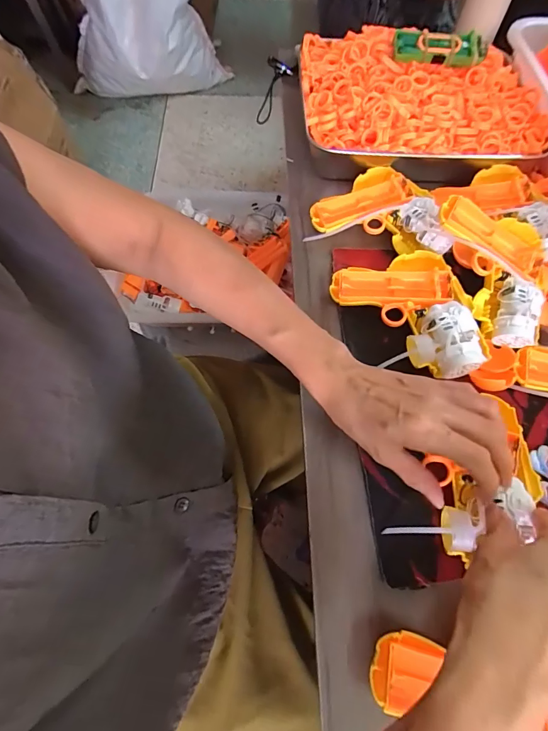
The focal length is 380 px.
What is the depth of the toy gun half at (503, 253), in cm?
37.8
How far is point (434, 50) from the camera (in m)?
0.455
